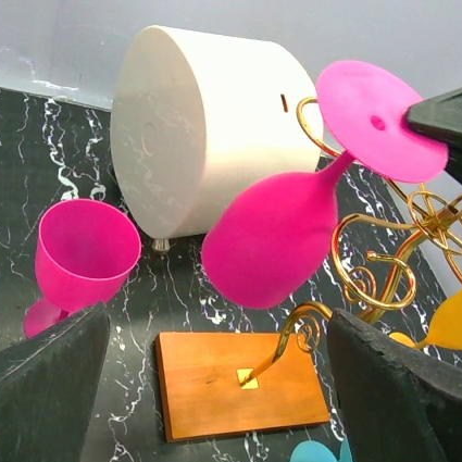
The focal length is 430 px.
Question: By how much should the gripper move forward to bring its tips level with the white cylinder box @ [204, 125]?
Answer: 28.4 centimetres

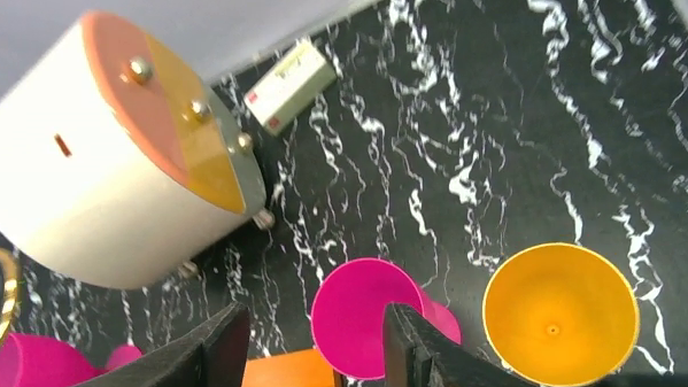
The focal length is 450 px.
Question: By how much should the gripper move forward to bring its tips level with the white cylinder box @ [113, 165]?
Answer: 21.6 centimetres

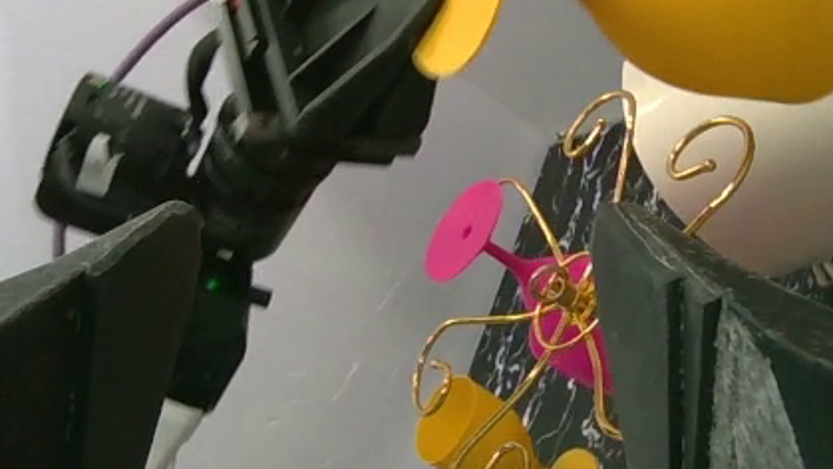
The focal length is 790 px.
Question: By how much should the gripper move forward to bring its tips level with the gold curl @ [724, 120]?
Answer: 24.8 centimetres

